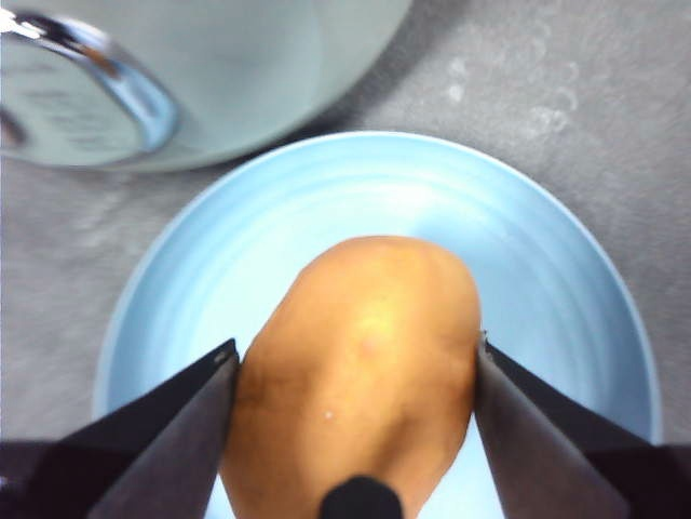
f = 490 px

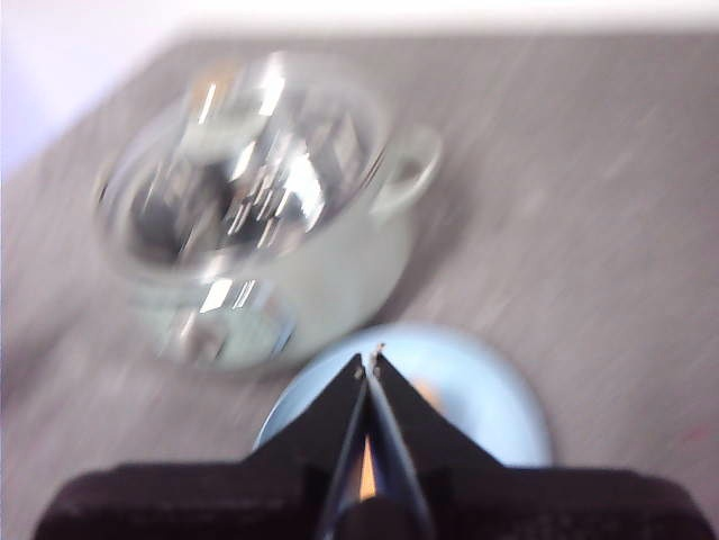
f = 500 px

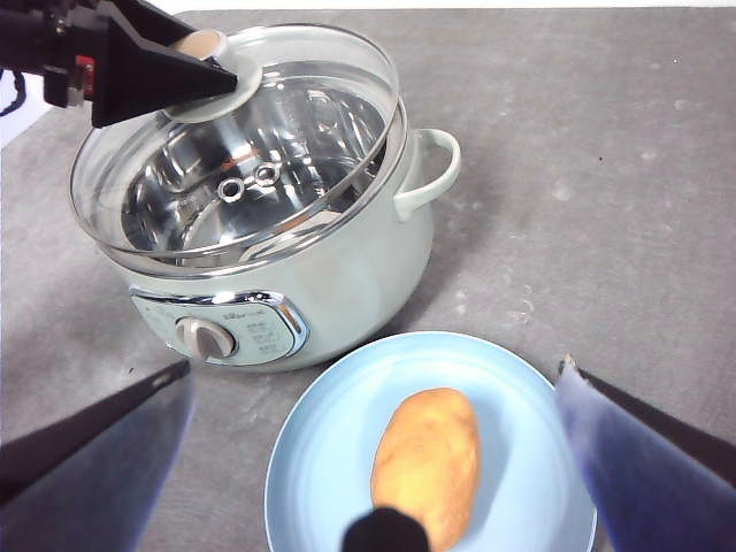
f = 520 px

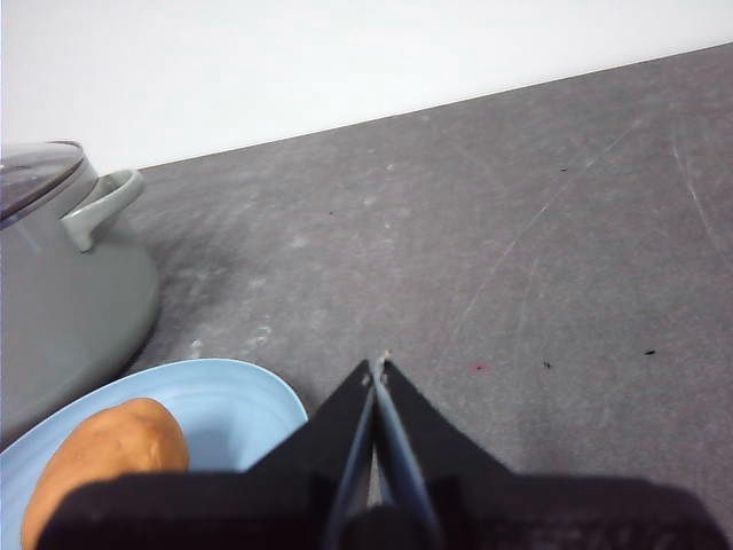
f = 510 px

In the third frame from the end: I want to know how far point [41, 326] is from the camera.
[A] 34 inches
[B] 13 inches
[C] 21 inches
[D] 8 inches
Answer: C
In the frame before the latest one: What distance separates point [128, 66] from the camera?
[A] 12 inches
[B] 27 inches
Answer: A
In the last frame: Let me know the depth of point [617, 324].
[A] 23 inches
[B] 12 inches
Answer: B
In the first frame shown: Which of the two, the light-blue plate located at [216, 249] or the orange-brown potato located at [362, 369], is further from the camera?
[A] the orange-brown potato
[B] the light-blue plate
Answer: B
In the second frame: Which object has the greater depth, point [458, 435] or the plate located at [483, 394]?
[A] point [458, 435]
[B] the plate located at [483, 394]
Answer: B
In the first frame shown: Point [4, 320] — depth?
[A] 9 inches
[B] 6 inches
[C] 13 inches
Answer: A
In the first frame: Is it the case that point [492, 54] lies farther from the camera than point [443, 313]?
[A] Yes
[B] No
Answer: A
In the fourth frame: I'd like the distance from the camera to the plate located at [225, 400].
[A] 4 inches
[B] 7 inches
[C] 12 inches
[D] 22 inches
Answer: C
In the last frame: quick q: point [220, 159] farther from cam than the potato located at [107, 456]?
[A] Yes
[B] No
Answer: A
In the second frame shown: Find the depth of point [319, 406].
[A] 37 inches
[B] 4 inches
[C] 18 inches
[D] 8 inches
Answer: B
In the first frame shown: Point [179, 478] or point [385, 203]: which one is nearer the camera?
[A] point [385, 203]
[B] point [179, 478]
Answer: B
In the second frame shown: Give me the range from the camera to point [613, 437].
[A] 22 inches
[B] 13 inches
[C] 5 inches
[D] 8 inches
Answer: B
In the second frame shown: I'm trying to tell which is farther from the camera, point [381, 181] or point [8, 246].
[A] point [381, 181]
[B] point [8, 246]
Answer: B
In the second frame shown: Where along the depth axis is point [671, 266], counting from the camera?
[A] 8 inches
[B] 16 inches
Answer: B
